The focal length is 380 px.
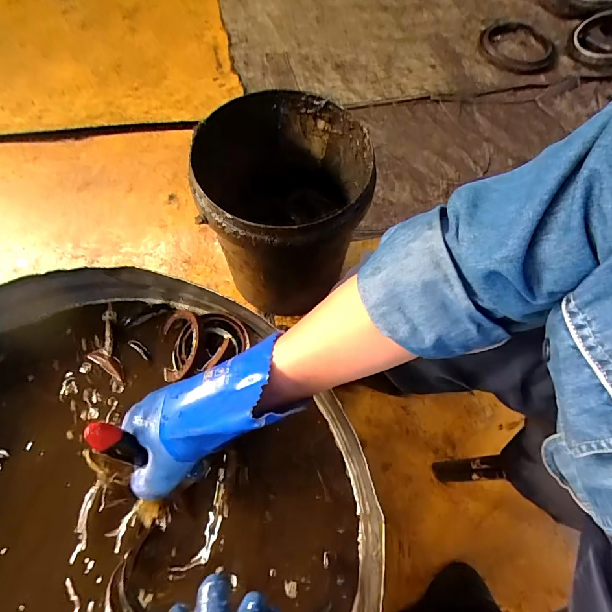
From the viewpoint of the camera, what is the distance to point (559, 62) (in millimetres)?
1053

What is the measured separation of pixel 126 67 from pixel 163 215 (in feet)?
1.847

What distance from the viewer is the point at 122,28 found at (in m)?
1.173

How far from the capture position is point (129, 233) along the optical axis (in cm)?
89.5

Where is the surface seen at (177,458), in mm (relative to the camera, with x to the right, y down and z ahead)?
(-111, 131, 326)

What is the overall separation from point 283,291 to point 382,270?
0.450 meters

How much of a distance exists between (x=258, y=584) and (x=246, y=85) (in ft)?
3.596

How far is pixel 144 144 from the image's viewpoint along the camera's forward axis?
992 mm

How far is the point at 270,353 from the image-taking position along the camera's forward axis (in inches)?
12.71

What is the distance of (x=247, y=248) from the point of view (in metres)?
0.570

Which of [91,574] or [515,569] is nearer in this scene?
[91,574]

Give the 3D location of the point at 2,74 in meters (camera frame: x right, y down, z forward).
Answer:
(-0.929, -0.709, 1.160)

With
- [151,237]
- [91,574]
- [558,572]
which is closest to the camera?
[91,574]

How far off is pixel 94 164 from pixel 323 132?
674mm

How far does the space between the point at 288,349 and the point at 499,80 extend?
106.6cm

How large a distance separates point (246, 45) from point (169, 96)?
25.1 cm

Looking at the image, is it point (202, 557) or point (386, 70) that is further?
point (386, 70)

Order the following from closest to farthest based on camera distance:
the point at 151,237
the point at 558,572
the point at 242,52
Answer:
the point at 558,572
the point at 151,237
the point at 242,52

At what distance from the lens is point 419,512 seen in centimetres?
68.5

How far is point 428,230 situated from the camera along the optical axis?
271 mm

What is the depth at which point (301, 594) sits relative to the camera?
0.373 metres

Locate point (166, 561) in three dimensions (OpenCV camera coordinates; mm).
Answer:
(-143, 263, 389)

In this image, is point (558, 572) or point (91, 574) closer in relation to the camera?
point (91, 574)
